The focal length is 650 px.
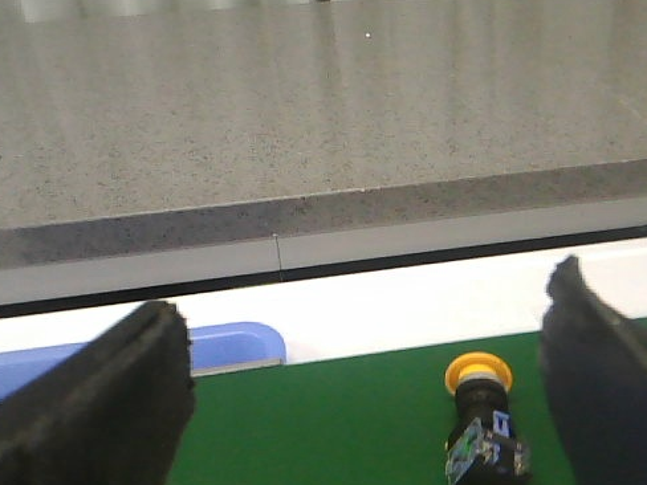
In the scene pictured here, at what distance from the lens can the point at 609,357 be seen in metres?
0.09

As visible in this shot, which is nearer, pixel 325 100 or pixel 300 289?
pixel 300 289

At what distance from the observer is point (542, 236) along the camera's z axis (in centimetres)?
62.2

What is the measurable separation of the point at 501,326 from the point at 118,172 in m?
0.37

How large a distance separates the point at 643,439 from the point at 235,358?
0.45m

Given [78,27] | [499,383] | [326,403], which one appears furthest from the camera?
[78,27]

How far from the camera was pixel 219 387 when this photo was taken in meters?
0.43

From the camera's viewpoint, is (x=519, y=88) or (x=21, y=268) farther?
(x=519, y=88)

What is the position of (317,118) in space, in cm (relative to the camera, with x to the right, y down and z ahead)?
(-0.7, -13.2, 68.8)

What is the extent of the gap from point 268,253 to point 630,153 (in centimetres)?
34.7

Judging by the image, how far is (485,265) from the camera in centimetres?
61.9

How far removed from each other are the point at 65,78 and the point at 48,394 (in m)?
0.82

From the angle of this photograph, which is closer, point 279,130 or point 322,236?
point 322,236

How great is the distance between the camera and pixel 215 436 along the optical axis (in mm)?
396

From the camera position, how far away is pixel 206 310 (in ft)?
1.93

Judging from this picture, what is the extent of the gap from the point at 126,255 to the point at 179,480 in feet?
0.84

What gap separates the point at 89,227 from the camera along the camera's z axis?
55.5 centimetres

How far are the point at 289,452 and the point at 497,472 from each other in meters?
0.12

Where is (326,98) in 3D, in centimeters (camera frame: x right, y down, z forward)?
(0.3, -16.2, 72.9)

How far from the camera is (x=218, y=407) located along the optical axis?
1.357 feet

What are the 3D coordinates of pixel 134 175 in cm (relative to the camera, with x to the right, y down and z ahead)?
(-17.2, -6.2, 60.7)

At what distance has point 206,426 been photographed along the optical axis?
0.40m

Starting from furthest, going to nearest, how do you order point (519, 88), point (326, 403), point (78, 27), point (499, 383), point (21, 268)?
point (78, 27) → point (519, 88) → point (21, 268) → point (326, 403) → point (499, 383)
